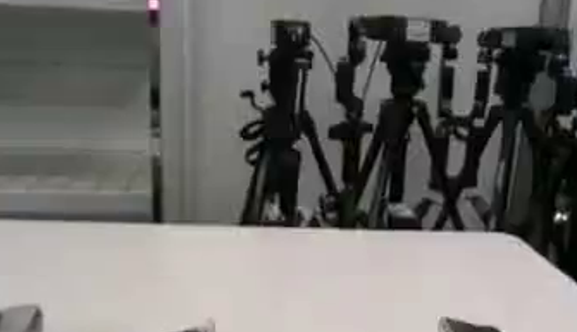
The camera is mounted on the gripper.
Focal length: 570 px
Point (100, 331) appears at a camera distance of 0.444 m.
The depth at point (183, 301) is 0.497 m.
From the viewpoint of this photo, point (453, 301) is 0.510 m away.
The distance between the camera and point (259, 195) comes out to 1.178 m.
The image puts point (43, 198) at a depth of 1.065 m.
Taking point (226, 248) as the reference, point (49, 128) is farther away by 0.783 m.
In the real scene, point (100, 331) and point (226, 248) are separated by 0.211 m, point to point.
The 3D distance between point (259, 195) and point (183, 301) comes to 0.684 m.
